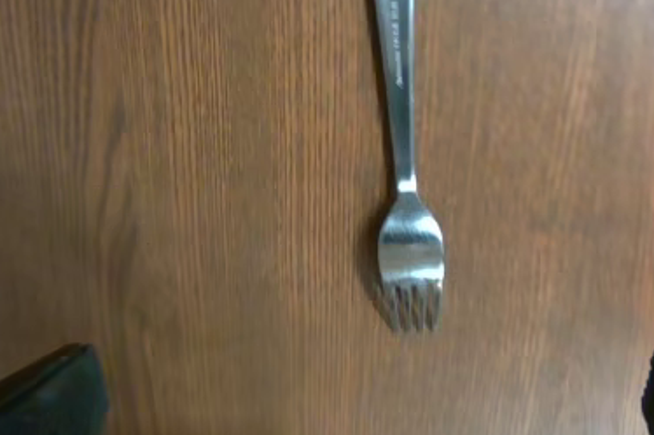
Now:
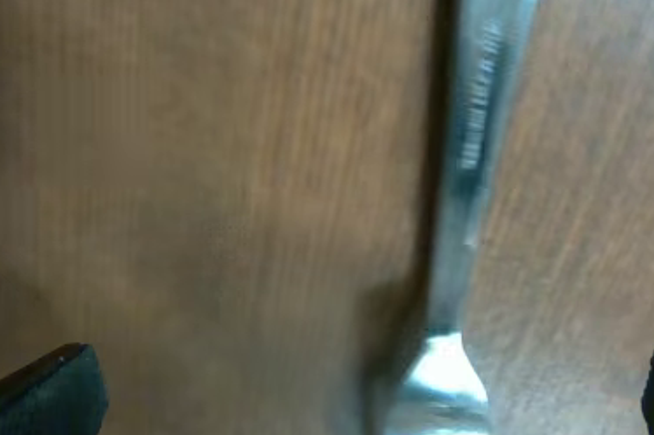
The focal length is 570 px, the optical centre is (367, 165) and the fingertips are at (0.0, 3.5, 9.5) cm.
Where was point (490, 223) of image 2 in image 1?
[424, 120]
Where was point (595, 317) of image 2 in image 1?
[506, 176]
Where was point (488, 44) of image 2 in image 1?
[394, 14]
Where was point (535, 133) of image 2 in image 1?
[437, 62]
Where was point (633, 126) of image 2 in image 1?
[494, 51]
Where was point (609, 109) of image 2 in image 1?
[476, 43]
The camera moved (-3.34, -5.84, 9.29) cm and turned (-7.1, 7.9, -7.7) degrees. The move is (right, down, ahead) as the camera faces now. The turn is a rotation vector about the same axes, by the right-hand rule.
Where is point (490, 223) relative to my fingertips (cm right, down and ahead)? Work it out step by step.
Same point in image 1: (424, 120)
Lens distortion: small
With the camera's turn undone = (424, 120) rotated by (7.1, -7.9, 7.7) degrees = (356, 51)
Shift in y = 51 - 223 = -172 px
Pixels from centre = 51 - 165 = -114 px
Depth = (focal length * move down - pixels from centre * move ahead) / shift = (570 * (-5.84) - (-114) * 9.29) / (-172) = (-3328.8 - (-1059.06)) / (-172) = -2269.74 / (-172) = 13.2 cm
Right of the camera = (x - centre x) * depth / focal length = (490 - 367) * 13.2 / 570 = 2.8 cm
Down from the camera = (y - centre y) * depth / focal length = (223 - 165) * 13.2 / 570 = 1.3 cm
From the fingertips = (right, down, depth) - fingertips = (2.8, 1.3, 13.2) - (0.0, 3.5, 9.5) = (2.8, -2.2, 3.7) cm
Between the fingers? no
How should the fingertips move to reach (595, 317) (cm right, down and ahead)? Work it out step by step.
Same point in image 1: (506, 176)
Lens distortion: small
With the camera's turn undone = (506, 176) rotated by (7.1, -7.9, 7.7) degrees = (427, 119)
Shift in y = 119 - 317 = -198 px
Pixels from centre = 119 - 165 = -46 px
Depth = (focal length * move down - pixels from centre * move ahead) / shift = (570 * (-5.84) - (-46) * 9.29) / (-198) = (-3328.8 - (-427.34)) / (-198) = -2901.46 / (-198) = 14.7 cm
Right of the camera = (x - centre x) * depth / focal length = (595 - 367) * 14.7 / 570 = 5.9 cm
Down from the camera = (y - centre y) * depth / focal length = (317 - 165) * 14.7 / 570 = 3.9 cm
From the fingertips = (right, down, depth) - fingertips = (5.9, 3.9, 14.7) - (0.0, 3.5, 9.5) = (5.9, 0.4, 5.2) cm
Between the fingers? no
